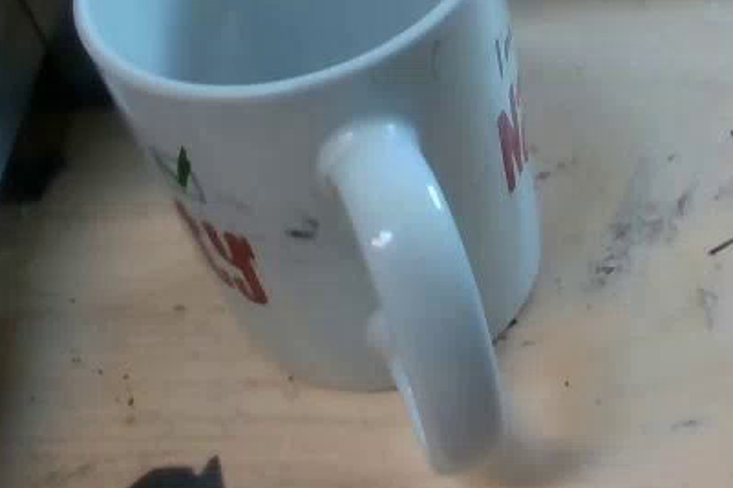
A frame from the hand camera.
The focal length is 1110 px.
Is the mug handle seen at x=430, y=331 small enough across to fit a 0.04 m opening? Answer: Yes.
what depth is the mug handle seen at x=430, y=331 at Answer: Depth: 19.0 cm.
